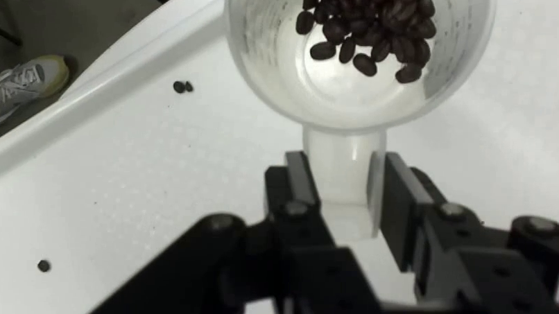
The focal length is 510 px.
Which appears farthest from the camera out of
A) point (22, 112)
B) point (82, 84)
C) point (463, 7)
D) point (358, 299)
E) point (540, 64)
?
point (22, 112)

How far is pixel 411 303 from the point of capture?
1.066 ft

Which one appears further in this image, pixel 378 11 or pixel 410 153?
pixel 410 153

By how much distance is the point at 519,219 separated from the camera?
0.130 meters

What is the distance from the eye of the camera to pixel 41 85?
1.177 m

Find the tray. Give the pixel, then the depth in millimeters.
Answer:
[114,173], 386 millimeters

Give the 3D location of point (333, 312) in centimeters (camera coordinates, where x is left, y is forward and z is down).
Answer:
(-0.9, 9.0, 2.7)

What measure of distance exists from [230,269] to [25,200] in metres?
0.353

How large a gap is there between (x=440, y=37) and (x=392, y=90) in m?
0.025

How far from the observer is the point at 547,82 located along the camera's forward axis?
1.029 ft

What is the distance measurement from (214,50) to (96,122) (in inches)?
4.39

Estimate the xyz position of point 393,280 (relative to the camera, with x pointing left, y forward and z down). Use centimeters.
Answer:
(-7.2, 33.2, 7.8)

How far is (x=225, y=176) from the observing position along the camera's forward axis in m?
0.364

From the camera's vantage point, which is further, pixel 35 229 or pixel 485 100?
pixel 35 229

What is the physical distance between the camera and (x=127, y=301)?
9.6 cm

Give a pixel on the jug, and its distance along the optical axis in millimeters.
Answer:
(268,21), 184 millimeters

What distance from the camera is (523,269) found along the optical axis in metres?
0.104

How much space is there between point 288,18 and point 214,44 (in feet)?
0.604

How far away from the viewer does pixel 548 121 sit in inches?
12.30
